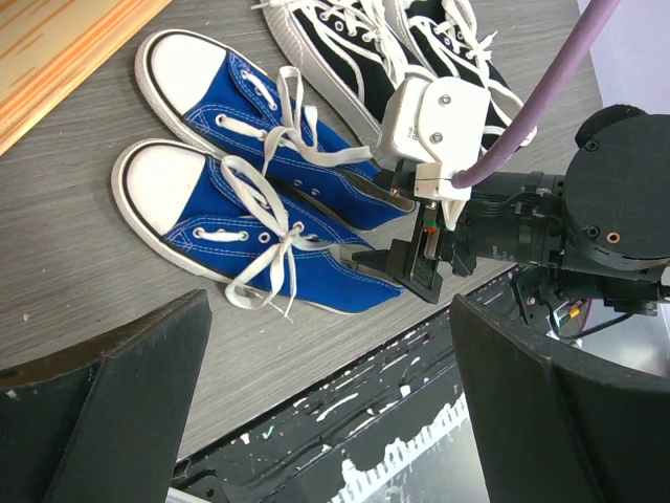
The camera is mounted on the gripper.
Q: Estimate the camera's range to pixel column 555, row 311.
A: about 22.3 inches
Q: Depth to pixel column 161, row 439, please.
A: about 4.2 inches
Q: Which is closest to the camera between pixel column 554, row 179 and pixel column 331, row 178?
A: pixel column 554, row 179
Q: Tell me the distance between the camera and pixel column 585, row 397.
A: about 2.8 inches
Q: How far into the scene is pixel column 165, row 312, counting from the camera?
A: about 4.6 inches
Q: What distance separates pixel column 622, row 415 from the camera?
A: about 2.4 inches
Q: Pixel column 165, row 312 from pixel column 555, row 311, distance?
A: about 22.6 inches
